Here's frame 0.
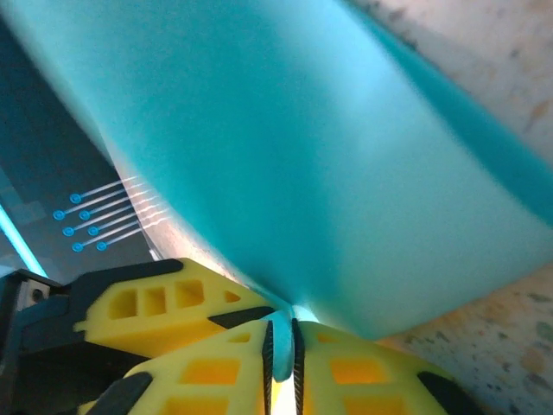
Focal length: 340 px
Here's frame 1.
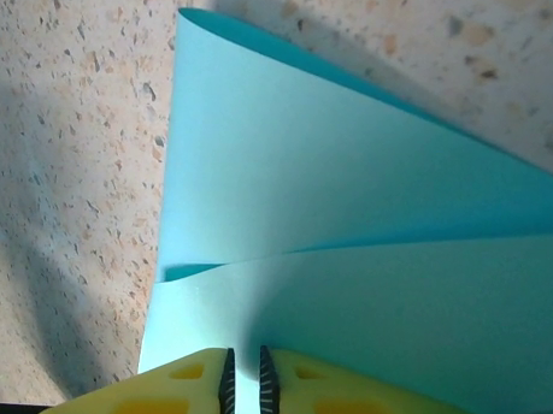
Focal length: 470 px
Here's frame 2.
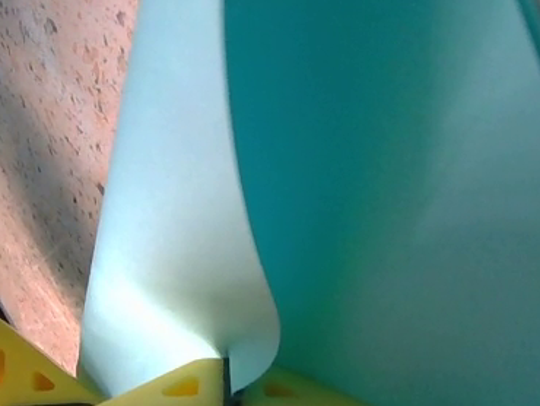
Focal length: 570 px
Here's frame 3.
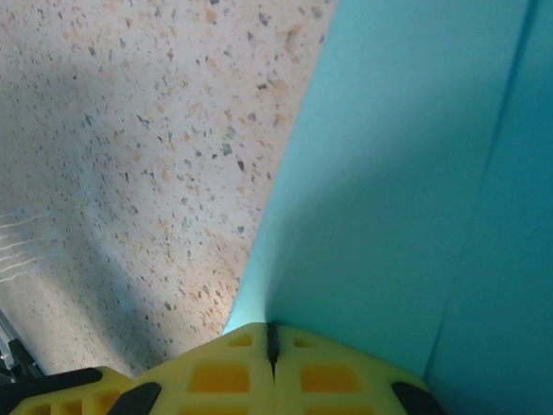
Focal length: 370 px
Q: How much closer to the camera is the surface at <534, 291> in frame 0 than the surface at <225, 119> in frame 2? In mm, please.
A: 31
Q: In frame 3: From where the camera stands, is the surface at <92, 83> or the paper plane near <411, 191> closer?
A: paper plane near <411, 191>
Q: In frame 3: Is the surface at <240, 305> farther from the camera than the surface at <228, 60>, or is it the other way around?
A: surface at <240, 305>
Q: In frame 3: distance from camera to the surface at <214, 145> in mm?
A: 90
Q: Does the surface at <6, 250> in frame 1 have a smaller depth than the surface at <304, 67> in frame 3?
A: No
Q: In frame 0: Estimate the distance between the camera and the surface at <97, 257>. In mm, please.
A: 692
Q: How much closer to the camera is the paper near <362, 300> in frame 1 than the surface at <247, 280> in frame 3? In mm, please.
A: 23
